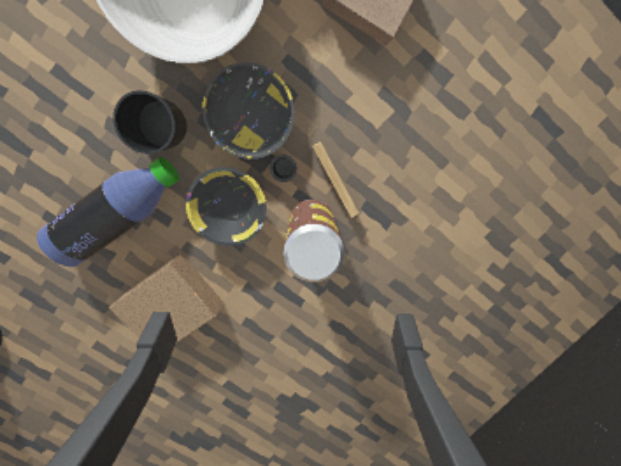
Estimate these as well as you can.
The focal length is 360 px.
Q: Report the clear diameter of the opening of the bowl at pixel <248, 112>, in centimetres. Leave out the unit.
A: 8.9
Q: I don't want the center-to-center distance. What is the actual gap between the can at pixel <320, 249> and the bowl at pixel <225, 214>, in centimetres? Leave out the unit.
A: 2.7
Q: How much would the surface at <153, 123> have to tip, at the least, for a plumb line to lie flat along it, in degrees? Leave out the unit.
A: 90
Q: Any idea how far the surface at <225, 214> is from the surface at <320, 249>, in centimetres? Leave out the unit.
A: 16.6
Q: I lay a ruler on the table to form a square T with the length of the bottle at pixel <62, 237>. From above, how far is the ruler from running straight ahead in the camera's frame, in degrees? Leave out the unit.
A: 34
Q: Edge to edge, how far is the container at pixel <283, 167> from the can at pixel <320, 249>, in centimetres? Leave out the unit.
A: 2.9
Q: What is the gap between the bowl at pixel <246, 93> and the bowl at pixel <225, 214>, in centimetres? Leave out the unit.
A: 1.4
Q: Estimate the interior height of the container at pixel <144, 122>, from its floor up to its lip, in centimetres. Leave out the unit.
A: 4.4
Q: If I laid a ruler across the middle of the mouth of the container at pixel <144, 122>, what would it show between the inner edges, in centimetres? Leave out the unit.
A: 5.4
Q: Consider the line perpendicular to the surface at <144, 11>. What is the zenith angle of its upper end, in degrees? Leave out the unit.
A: 50
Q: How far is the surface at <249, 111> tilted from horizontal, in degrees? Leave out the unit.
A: 0
